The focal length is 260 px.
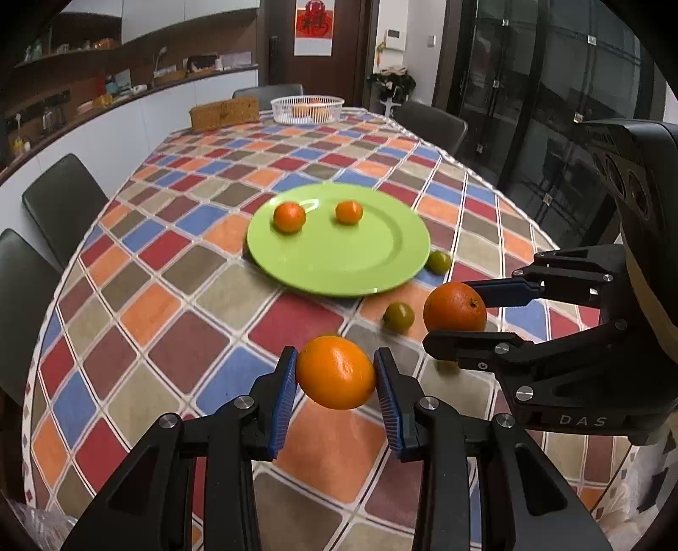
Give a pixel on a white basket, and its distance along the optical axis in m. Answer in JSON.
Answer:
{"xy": [307, 109], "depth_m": 0.693}

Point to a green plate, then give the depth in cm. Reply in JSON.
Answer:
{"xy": [339, 259], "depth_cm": 28.8}

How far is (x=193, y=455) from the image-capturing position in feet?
0.205

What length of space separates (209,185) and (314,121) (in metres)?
0.506

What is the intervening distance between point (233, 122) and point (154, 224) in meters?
0.634

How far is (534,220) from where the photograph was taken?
1.112 m

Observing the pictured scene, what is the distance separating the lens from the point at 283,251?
28.3cm

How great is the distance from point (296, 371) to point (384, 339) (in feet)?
0.437

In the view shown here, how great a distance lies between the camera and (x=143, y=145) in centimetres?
126.0

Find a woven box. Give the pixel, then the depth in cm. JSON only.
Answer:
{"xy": [225, 112], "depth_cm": 70.2}

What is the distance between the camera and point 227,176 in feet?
1.444

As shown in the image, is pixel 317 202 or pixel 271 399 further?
pixel 317 202

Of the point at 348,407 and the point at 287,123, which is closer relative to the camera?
the point at 348,407

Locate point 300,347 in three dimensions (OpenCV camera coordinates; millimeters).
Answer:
(-31, 51, 219)

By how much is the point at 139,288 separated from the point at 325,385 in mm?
279

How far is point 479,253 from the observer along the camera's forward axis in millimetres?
324

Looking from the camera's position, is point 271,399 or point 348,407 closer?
point 271,399

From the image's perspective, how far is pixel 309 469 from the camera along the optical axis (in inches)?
5.98

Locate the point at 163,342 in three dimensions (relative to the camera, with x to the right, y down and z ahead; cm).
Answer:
(-16.7, 5.3, 20.9)

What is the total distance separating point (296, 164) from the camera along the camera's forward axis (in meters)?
0.481
